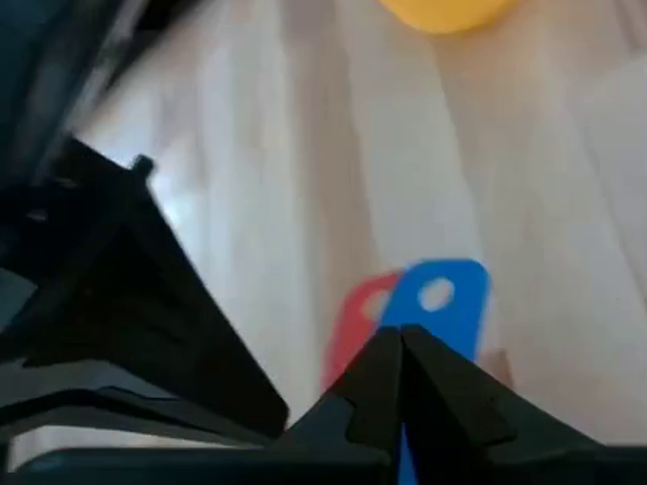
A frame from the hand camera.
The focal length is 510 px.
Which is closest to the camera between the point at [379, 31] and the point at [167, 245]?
the point at [167, 245]
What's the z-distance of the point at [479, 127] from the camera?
19.2cm
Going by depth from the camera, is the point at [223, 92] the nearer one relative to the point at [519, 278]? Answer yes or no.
no
